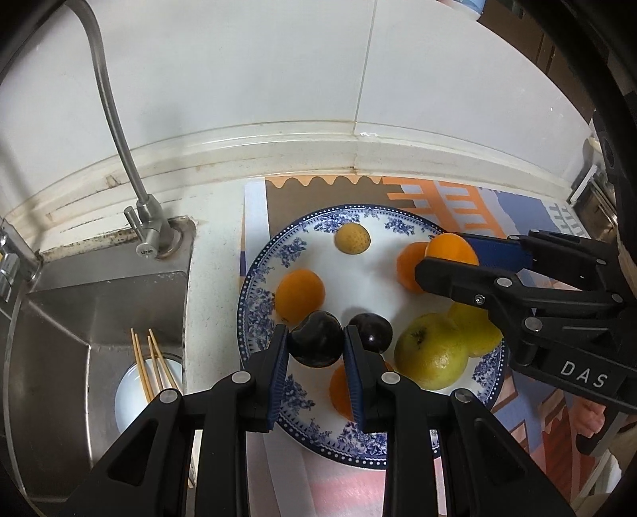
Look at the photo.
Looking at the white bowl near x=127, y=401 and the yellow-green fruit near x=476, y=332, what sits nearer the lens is the yellow-green fruit.
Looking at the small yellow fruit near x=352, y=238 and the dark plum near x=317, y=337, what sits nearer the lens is the dark plum.
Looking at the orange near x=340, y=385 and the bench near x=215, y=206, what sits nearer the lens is the orange.
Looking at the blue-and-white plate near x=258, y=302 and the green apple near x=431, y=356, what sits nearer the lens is the green apple.
